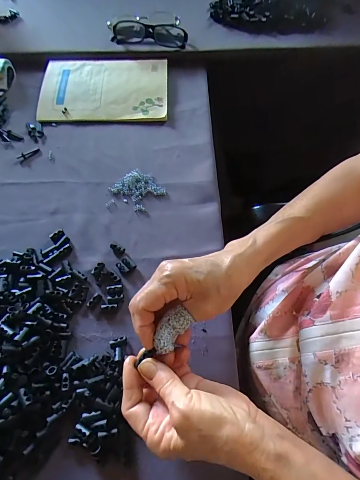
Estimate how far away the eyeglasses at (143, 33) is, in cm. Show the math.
Edge pixels: (111, 30), (188, 36)
Real size ≈ 13.6 cm
Size in the image = sqrt((188 - 111)^2 + (36 - 30)^2) = 77 px
Focal length ≈ 290 px
Depth = focal length * real size / size in the image = 290 * 13.6 / 77 = 51.2 cm
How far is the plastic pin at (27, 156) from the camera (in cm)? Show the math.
Edge pixels: (17, 160), (39, 148)
Real size ≈ 3.7 cm
Size in the image = sqrt((39 - 17)^2 + (160 - 148)^2) = 25 px
Depth = focal length * real size / size in the image = 290 * 3.7 / 25 = 42.9 cm
